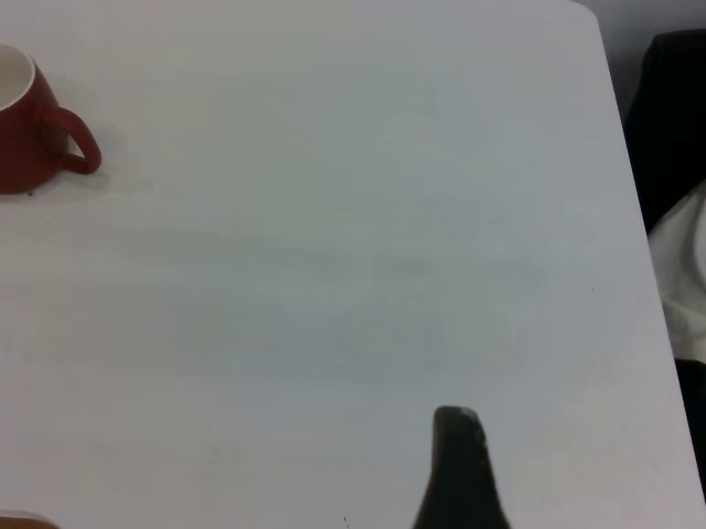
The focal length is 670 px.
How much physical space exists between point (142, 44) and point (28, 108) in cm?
18.5

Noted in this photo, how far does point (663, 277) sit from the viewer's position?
0.701 metres

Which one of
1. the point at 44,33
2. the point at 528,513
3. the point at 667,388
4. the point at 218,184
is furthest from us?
the point at 44,33

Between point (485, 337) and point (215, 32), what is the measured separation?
1.267ft

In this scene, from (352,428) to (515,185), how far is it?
0.260 m

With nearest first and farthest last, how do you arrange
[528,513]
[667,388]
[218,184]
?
[528,513], [667,388], [218,184]

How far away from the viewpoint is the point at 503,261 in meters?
0.545

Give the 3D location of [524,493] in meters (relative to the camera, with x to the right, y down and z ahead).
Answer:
(0.119, 0.151, 0.455)

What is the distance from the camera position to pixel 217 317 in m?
0.500

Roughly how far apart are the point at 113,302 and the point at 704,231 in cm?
55.4

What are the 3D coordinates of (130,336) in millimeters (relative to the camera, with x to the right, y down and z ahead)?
(-156, 48, 487)

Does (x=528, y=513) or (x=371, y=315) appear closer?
(x=528, y=513)

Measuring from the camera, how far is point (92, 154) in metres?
0.519

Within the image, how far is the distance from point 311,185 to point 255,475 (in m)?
0.242

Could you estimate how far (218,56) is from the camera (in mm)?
630

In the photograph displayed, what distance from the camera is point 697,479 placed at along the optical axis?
470mm

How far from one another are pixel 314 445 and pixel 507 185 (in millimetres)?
281

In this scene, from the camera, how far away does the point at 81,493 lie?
433 mm

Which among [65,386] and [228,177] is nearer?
[65,386]

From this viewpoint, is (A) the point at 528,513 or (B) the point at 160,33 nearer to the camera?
(A) the point at 528,513

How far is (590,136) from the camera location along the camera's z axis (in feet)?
2.032

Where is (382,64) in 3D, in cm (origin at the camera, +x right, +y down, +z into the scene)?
(3.4, -19.7, 64.3)

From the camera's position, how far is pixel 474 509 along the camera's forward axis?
0.300 ft
